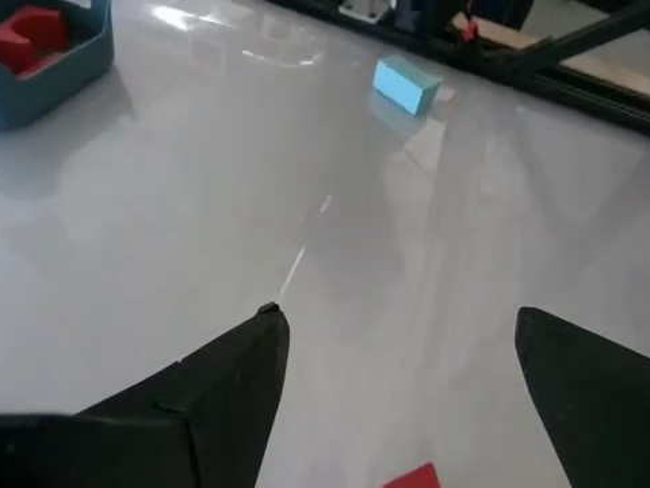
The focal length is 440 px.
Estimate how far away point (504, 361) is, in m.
0.30
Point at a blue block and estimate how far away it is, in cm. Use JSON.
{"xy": [405, 83], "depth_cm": 44.2}
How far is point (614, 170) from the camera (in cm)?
47.0
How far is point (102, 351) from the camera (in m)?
0.25
